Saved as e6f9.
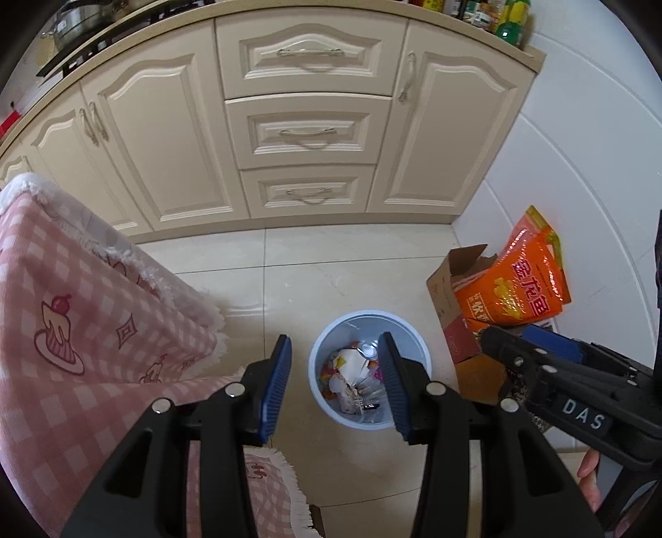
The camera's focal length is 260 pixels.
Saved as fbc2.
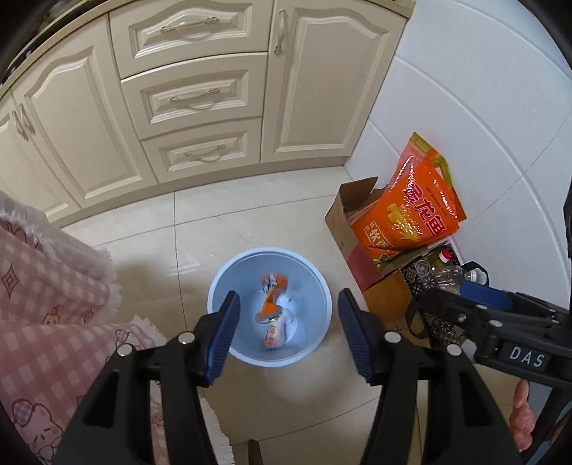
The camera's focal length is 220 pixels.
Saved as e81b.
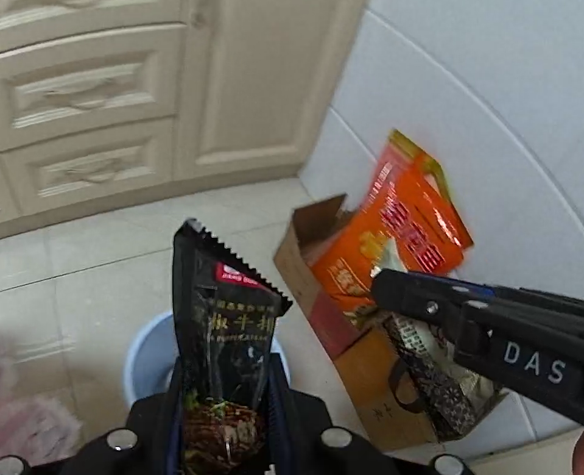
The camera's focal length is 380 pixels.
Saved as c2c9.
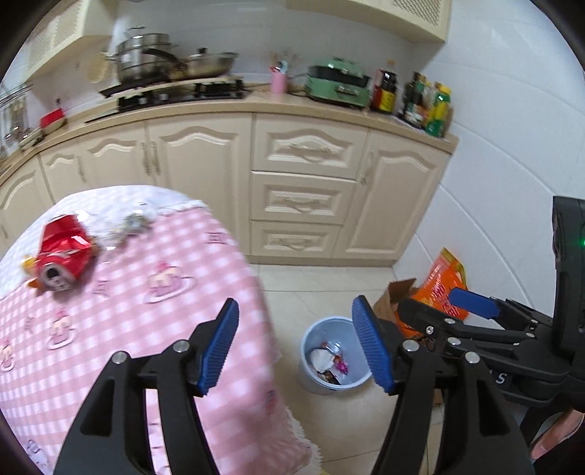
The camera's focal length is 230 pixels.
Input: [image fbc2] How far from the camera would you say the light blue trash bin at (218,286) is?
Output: ~430 mm
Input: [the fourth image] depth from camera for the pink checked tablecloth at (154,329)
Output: ~165 mm
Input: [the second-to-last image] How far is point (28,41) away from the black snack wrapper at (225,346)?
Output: ~672 mm
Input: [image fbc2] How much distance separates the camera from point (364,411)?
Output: ~532 mm
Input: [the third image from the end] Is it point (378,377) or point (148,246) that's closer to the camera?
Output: point (378,377)
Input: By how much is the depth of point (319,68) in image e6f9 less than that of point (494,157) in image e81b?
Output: 179 mm
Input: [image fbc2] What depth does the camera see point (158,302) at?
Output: ~622 mm
